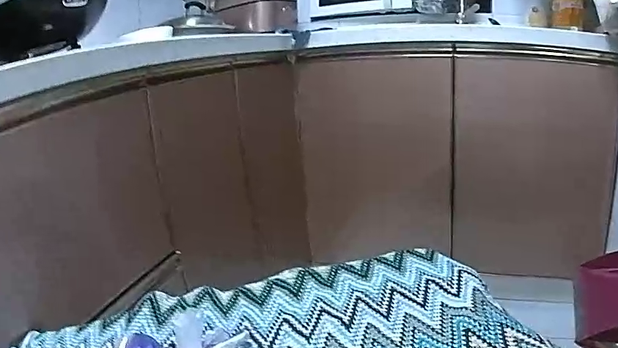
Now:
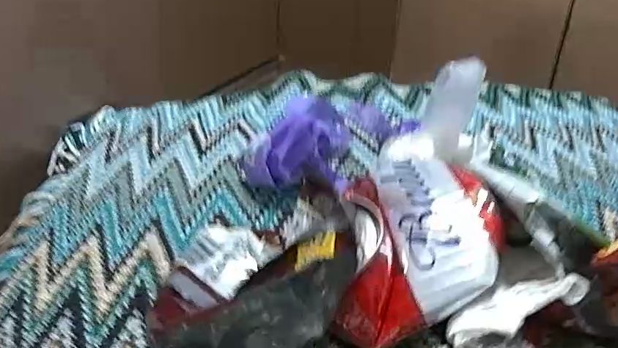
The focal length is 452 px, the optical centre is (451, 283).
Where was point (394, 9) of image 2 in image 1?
[297, 166]
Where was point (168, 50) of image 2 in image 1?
[72, 274]
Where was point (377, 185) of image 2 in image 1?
out of view
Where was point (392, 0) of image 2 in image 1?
[292, 158]
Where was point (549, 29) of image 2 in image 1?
[438, 155]
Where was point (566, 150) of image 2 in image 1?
[341, 329]
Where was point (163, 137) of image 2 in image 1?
out of view
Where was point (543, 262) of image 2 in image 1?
out of view
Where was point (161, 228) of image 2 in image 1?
out of view
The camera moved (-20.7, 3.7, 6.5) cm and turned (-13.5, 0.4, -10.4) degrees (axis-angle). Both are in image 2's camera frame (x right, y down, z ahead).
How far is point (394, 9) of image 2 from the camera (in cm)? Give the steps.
Same point in image 1: (297, 166)
Lens distortion: too large to triangulate
Depth ≈ 101.4 cm
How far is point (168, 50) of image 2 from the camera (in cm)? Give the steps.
Same point in image 1: (72, 274)
Lens distortion: too large to triangulate
Depth ≈ 36.7 cm
